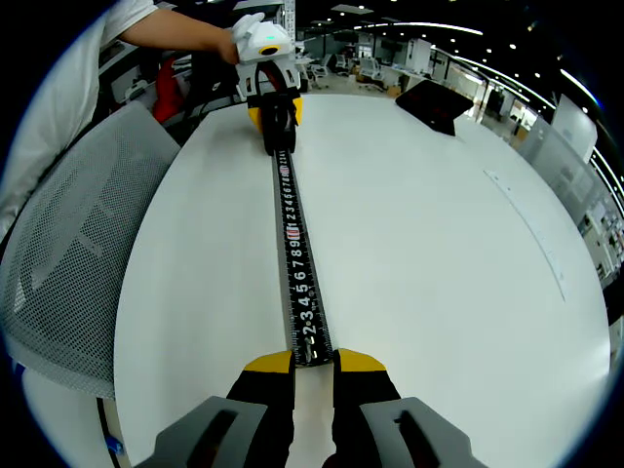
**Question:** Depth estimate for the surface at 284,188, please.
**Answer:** 20.6 cm

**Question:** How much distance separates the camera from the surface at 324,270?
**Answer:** 16.0 cm

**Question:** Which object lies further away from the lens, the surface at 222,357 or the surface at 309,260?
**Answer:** the surface at 309,260

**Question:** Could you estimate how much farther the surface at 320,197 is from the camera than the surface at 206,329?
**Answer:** 7.8 cm

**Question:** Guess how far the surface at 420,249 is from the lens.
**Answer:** 17.4 cm

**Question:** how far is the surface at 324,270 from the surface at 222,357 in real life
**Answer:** 10.1 cm

